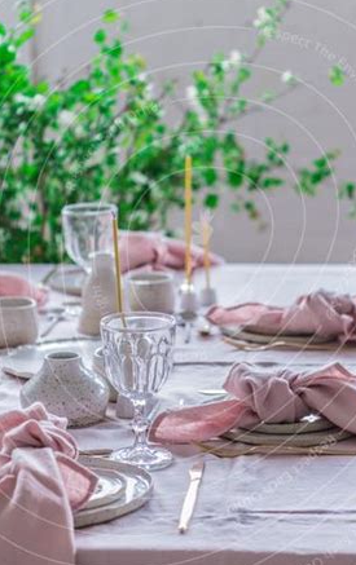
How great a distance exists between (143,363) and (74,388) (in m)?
0.16

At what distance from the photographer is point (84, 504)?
1.32m

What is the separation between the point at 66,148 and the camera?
3070 millimetres

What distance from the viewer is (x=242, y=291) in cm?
238

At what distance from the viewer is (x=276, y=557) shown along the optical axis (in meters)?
1.23

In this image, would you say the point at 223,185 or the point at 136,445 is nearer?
the point at 136,445

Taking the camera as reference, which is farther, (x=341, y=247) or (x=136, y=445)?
(x=341, y=247)

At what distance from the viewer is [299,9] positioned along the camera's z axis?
334 cm

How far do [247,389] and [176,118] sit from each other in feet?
6.27

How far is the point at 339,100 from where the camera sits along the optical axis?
3.37 metres

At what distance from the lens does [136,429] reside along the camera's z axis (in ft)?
4.93

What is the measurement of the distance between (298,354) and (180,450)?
0.45 meters

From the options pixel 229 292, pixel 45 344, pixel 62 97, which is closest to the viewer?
pixel 45 344

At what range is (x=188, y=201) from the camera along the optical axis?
215 cm

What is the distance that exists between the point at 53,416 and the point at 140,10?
6.78 ft

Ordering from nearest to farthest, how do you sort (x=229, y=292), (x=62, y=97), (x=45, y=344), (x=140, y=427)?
(x=140, y=427)
(x=45, y=344)
(x=229, y=292)
(x=62, y=97)

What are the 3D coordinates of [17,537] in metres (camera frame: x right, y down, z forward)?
(-0.14, 0.23, 1.24)

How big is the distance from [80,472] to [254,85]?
7.08ft

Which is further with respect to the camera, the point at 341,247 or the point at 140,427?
the point at 341,247

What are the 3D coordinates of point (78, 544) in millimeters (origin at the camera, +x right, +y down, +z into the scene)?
(-90, 238, 1258)

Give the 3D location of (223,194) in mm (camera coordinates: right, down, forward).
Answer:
(111, -216, 3394)

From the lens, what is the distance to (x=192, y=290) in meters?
2.21

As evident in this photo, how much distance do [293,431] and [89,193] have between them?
1.69m
